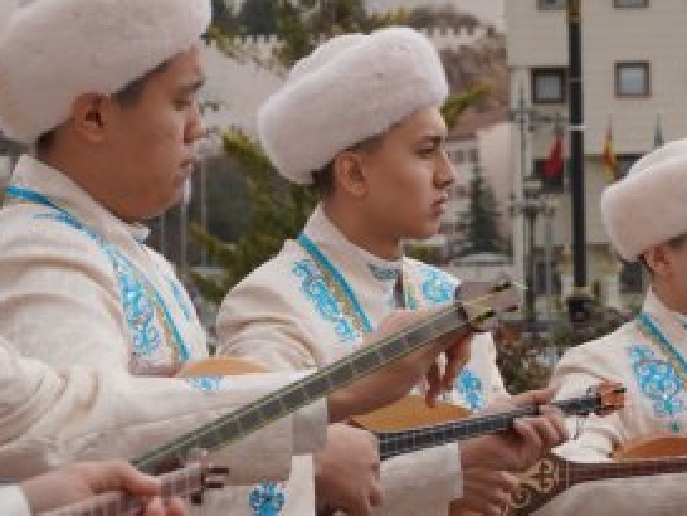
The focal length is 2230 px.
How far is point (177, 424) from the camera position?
149 inches

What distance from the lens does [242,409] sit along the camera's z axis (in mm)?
3830

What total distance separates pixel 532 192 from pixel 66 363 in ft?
175

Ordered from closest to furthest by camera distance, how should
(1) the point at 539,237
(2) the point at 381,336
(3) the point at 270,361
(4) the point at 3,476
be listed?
(4) the point at 3,476
(2) the point at 381,336
(3) the point at 270,361
(1) the point at 539,237

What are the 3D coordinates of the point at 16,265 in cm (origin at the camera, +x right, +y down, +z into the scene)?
(-65, 2, 443)

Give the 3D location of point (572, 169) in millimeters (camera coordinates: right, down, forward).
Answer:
(1743, -670, 16995)

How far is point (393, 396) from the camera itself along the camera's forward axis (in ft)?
14.7

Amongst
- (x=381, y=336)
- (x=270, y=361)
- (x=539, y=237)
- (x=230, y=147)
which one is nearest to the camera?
(x=381, y=336)

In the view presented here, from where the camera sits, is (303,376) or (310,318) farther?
(310,318)

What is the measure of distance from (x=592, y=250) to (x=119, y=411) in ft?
223

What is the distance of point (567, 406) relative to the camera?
535 cm

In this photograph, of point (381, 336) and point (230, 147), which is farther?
point (230, 147)

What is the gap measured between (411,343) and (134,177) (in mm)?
687

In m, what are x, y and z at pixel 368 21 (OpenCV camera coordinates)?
(0.26, -2.40, 22.68)

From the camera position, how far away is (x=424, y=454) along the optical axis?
16.8ft

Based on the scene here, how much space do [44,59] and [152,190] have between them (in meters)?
0.36

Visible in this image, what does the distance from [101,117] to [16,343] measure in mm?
575

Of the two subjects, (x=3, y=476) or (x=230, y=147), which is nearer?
(x=3, y=476)

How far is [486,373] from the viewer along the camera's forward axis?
19.0 feet

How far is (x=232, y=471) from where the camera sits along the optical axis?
3.83 meters

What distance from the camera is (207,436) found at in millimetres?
3735

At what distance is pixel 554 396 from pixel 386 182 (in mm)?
737

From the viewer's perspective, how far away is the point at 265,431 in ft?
12.6
